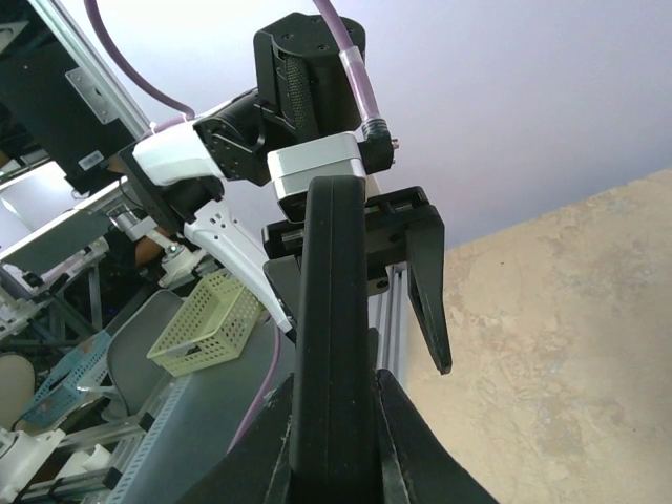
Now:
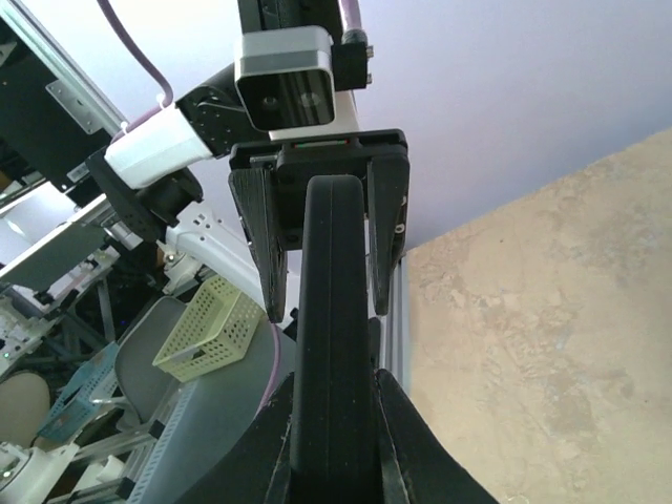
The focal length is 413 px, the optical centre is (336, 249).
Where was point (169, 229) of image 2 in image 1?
[186, 225]
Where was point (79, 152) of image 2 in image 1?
[92, 141]
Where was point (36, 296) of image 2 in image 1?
[25, 277]
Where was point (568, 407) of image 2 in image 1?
[559, 430]
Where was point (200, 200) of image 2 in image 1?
[219, 198]
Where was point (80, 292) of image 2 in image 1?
[70, 277]
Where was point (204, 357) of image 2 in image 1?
[199, 353]
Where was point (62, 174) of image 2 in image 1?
[74, 161]
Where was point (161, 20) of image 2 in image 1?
[188, 20]
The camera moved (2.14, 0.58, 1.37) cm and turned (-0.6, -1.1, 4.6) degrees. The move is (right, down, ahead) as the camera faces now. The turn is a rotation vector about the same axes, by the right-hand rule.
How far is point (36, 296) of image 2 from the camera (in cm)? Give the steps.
Match in image 1: (25, 277)
Lens distortion: small
With the camera's turn undone = (25, 277) rotated by (0.6, 1.1, -4.6) degrees = (41, 296)
Disparity in x = 41 - 36 = 5 px, too small to triangulate
Depth: about 309.6 cm
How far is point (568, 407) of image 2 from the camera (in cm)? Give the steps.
Match in image 1: (559, 430)
Lens distortion: small
With the camera's turn undone = (559, 430) rotated by (0.6, 1.1, -4.6) degrees = (582, 408)
Disparity in x = 582 - 568 = 14 px
Pixels from centre = 582 - 336 = 246 px
Depth = (focal length * move right - pixels from centre * move ahead) / disparity = (413 * 2.14 - 246 * 1.37) / 14 = (883.82 - 337.02) / 14 = 546.8 / 14 = 39.1 cm
